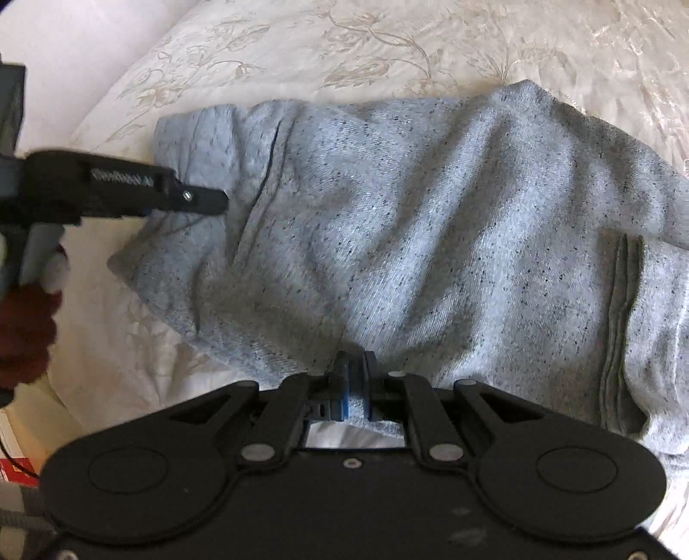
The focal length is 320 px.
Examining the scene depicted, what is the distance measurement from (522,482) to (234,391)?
75mm

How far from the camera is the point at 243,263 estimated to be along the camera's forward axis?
6.97 inches

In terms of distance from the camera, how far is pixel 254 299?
0.560 feet

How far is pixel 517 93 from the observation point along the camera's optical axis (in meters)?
0.17

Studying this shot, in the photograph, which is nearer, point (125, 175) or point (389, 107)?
point (125, 175)

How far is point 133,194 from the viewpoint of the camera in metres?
0.13

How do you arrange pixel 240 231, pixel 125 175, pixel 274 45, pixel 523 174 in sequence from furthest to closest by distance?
pixel 274 45
pixel 240 231
pixel 523 174
pixel 125 175

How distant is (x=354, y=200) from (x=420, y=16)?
24.6cm

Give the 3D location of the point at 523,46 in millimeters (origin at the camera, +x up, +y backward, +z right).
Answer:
(219, -194, 162)

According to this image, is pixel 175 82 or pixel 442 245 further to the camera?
pixel 175 82

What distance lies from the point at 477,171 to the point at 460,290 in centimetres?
7.3

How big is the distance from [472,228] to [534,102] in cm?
12.3

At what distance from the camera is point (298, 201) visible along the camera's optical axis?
0.608 ft

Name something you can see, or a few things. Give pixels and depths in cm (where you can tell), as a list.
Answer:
- grey speckled pants (409,224): 16.4 cm
- ribbed hem (620,327)
- cream floral bedspread (387,47): 22.6 cm

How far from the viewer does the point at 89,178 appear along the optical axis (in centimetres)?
11.2

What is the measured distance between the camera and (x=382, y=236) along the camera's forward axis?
168 mm

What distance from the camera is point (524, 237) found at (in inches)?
6.01

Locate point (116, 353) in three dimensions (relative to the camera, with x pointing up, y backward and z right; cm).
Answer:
(-5.7, -22.0, -19.8)
